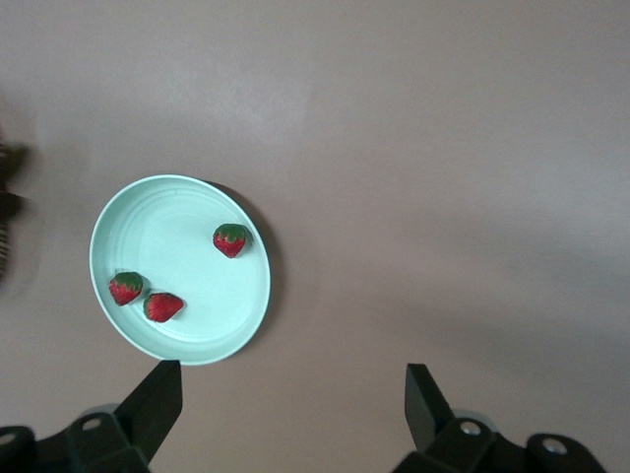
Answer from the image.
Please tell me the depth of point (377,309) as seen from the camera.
about 0.381 m
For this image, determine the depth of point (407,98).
about 0.339 m
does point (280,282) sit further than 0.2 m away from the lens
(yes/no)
yes
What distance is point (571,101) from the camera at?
about 0.316 m
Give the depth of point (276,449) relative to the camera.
about 0.432 m
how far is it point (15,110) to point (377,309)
about 0.442 m
